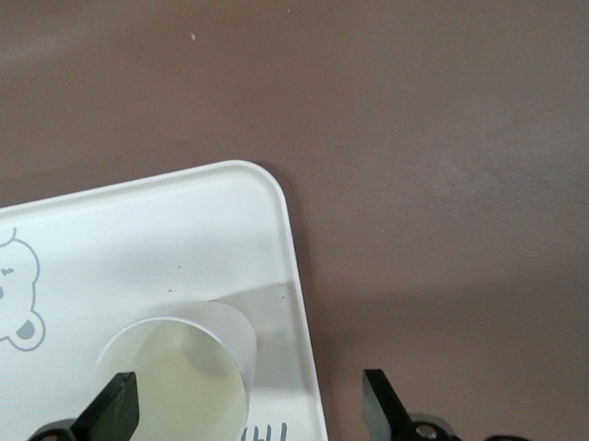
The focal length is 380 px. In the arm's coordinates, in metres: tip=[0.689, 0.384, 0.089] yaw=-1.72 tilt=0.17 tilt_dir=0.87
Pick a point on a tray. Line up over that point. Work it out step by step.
Tray: at (155, 237)
Where the gripper would land: (278, 324)
Gap right in the picture ≈ -0.084 m
Gap up in the picture ≈ 0.058 m
Picture right, in the arm's axes = (cos(yaw), sin(yaw)) = (cos(-1.72), sin(-1.72)) = (-0.149, -0.989)
Picture up, in the arm's axes = (-sin(yaw), cos(yaw)) = (0.989, -0.149)
Move = gap right × picture right + gap up × picture up = -0.084 × (-0.149, -0.989) + 0.058 × (0.989, -0.149) = (0.070, 0.074) m
Target = tip + move = (0.689, 0.384) + (0.070, 0.074) = (0.759, 0.458) m
Distance to move = √(0.070² + 0.074²) = 0.102 m
Already lined up (within 0.02 m)? 0.102 ≥ 0.02, so no
